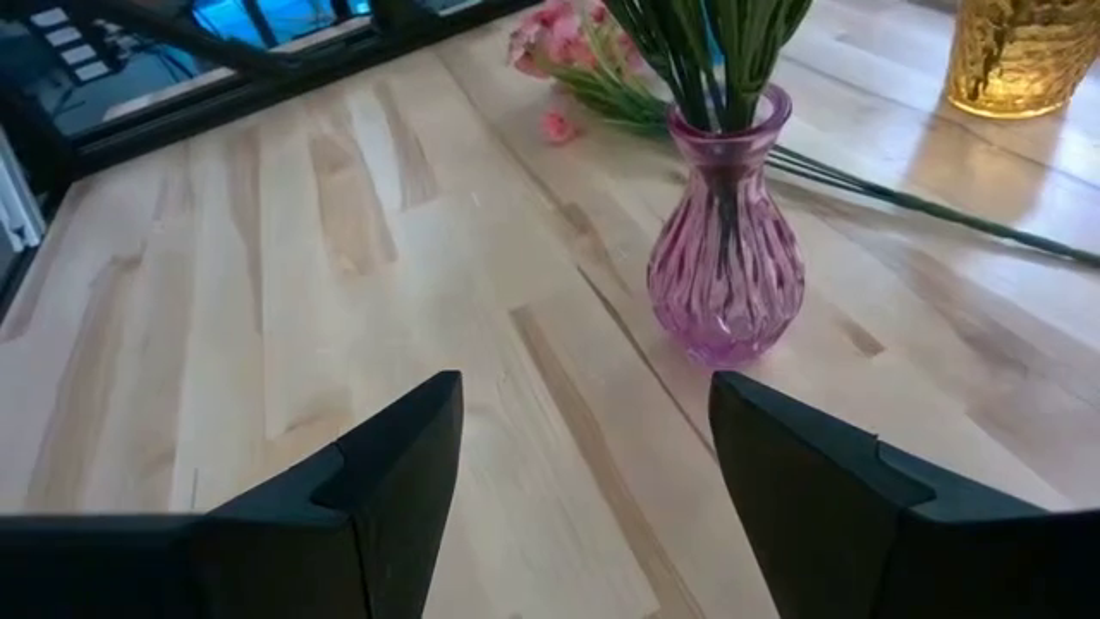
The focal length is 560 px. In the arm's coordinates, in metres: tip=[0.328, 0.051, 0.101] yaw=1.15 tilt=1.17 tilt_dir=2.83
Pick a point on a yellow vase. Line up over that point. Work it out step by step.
Yellow vase: at (1025, 49)
Going straight down, the gripper lands at: (662, 593)
Offset right in the image ≈ 0.223 m
Offset up in the image ≈ 0.230 m
Image right, in the arm's axes = (cos(yaw), sin(yaw)) = (cos(1.15), sin(1.15)) = (0.408, 0.913)
Image up, in the arm's axes = (-sin(yaw), cos(yaw)) = (-0.913, 0.408)
Move = offset right × image right + offset up × image up = 0.223 × (0.408, 0.913) + 0.230 × (-0.913, 0.408) = (-0.119, 0.297) m
Target = tip + move = (0.328, 0.051) + (-0.119, 0.297) = (0.209, 0.348) m
Length of the move = √((-0.119)² + 0.297²) = 0.320 m
Lined up before moving (within 0.02 m)? 0.320 ≥ 0.02, so no
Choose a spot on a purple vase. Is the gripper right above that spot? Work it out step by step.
Purple vase: at (727, 274)
Going straight down, the gripper lands at: (662, 593)
Offset right in the image ≈ 0.041 m
Offset up in the image ≈ 0.083 m
Image right, in the arm's axes = (cos(yaw), sin(yaw)) = (cos(1.15), sin(1.15)) = (0.408, 0.913)
Image up, in the arm's axes = (-sin(yaw), cos(yaw)) = (-0.913, 0.408)
Move = offset right × image right + offset up × image up = 0.041 × (0.408, 0.913) + 0.083 × (-0.913, 0.408) = (-0.059, 0.071) m
Target = tip + move = (0.328, 0.051) + (-0.059, 0.071) = (0.269, 0.122) m
Length of the move = √((-0.059)² + 0.071²) = 0.092 m
Lined up (within 0.02 m)? 0.092 ≥ 0.02, so no
